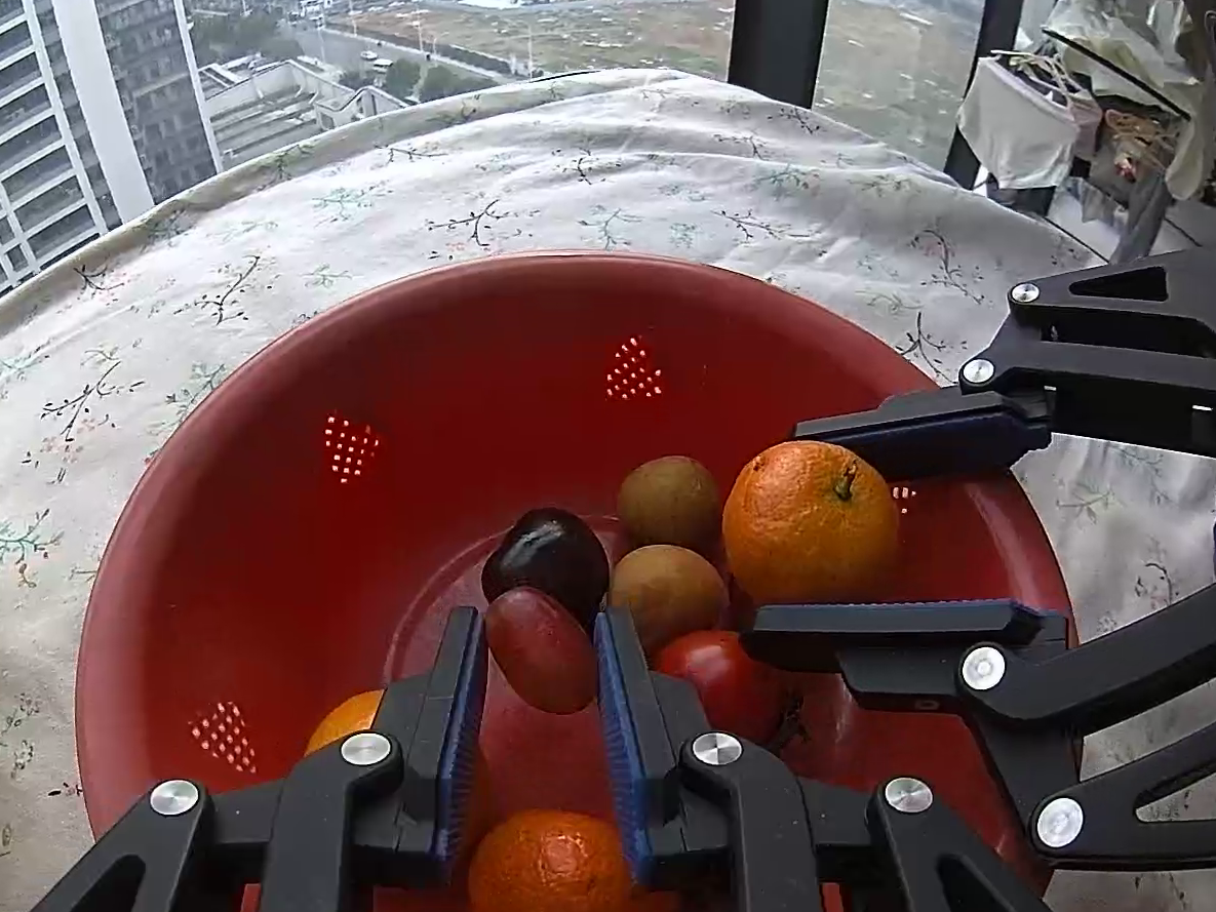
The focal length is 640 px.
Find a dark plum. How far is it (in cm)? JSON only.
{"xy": [545, 558], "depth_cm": 16.4}
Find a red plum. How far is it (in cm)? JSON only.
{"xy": [542, 662], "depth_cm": 12.7}
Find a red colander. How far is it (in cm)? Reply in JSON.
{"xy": [228, 528], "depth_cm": 14.6}
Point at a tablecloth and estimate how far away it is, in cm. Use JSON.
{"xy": [659, 158], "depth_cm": 38.2}
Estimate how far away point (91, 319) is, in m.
0.293
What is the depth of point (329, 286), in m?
0.294
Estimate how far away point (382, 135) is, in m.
0.407
